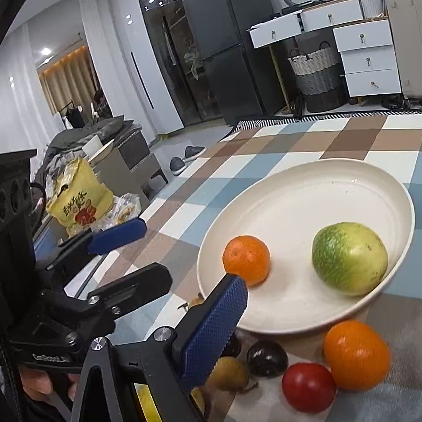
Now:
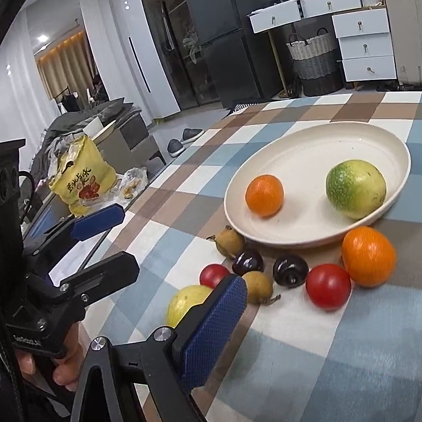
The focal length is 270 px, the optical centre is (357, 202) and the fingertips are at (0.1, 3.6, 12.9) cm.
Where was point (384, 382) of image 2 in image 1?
out of view
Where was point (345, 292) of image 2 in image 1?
[328, 395]
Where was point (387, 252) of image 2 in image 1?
[377, 359]
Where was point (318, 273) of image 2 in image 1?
[296, 374]
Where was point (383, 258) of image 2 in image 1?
[373, 365]
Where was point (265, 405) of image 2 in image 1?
out of view
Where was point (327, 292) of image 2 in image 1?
[306, 394]
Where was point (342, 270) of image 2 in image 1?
[325, 371]
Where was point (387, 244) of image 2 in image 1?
[379, 346]
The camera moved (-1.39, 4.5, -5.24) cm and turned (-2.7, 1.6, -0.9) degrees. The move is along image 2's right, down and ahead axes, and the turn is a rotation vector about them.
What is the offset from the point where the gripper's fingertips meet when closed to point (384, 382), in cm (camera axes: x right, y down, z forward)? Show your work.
Match in image 1: out of view, so can't triangulate
Depth ≈ 14.7 cm
Right of the camera ≈ 1.7 cm
Down from the camera ≈ 11.8 cm
Offset = (right, down, depth) - fingertips = (1.7, 11.8, 14.7) - (0.1, 3.6, 12.9) = (1.6, 8.2, 1.8) cm
Would closing now pinch that exact spot? no
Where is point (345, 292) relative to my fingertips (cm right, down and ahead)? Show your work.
Match in image 1: (328, 395)
Lens distortion: too large to triangulate
Depth ≈ 18.7 cm
Right of the camera ≈ -0.9 cm
Down from the camera ≈ 6.5 cm
Offset = (right, down, depth) - fingertips = (-0.9, 6.5, 18.7) - (0.1, 3.6, 12.9) = (-1.0, 2.9, 5.8) cm
Would closing now pinch that exact spot? no
